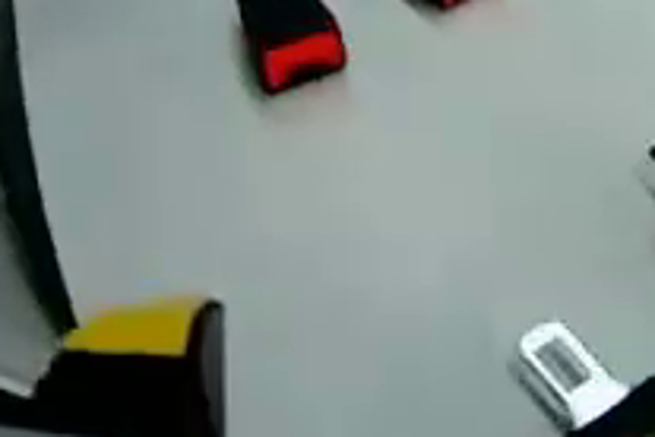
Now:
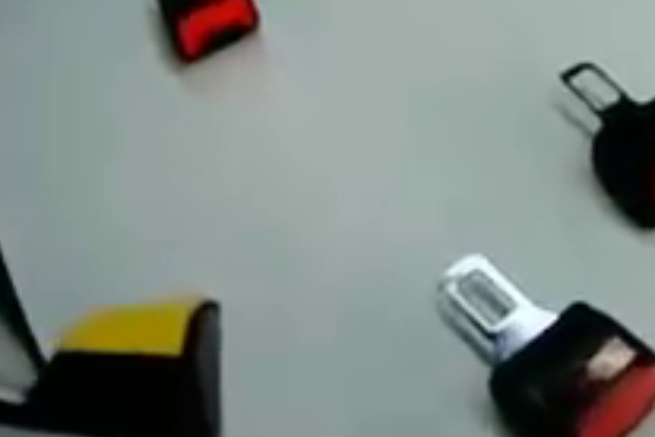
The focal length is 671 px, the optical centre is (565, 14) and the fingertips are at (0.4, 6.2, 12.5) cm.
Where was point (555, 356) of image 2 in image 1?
[628, 427]
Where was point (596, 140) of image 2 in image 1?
out of view
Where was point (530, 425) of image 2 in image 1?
out of view
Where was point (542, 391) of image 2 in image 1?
out of view
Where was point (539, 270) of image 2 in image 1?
[616, 342]
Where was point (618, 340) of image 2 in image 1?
out of view
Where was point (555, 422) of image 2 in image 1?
out of view
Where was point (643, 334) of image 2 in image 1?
out of view
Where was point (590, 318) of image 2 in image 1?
out of view
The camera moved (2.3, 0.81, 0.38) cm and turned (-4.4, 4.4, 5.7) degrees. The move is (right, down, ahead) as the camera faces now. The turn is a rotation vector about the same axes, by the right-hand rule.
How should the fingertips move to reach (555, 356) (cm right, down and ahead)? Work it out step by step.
Same point in image 1: (628, 427)
Lens distortion: too large to triangulate
Estimated depth ≈ 19.7 cm
Right of the camera ≈ -0.3 cm
Down from the camera ≈ 11.1 cm
Offset = (right, down, depth) - fingertips = (-0.3, 11.1, 19.7) - (0.4, 6.2, 12.5) = (-0.7, 4.9, 7.2) cm
Between the fingers? no
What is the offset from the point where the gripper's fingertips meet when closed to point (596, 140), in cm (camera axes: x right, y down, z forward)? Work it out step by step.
Same point in image 1: out of view, so can't triangulate
Estimated depth ≈ 28.5 cm
Right of the camera = (x - centre x) × depth / focal length = (596 - 565) × 28.5 / 671 = 1.3 cm
Down from the camera = (y - centre y) × depth / focal length = (140 - 14) × 28.5 / 671 = 5.4 cm
Offset = (right, down, depth) - fingertips = (1.3, 5.4, 28.5) - (0.4, 6.2, 12.5) = (0.9, -0.8, 16.0) cm
Between the fingers? no
